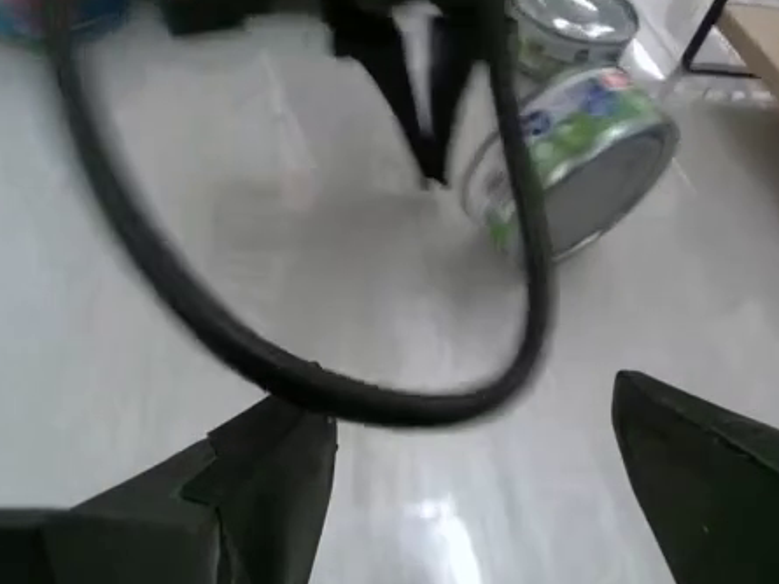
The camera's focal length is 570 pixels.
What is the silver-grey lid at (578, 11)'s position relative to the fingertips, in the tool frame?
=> 7.6 centimetres to the right, 9.6 centimetres up and 28.2 centimetres forward, relative to the hand.
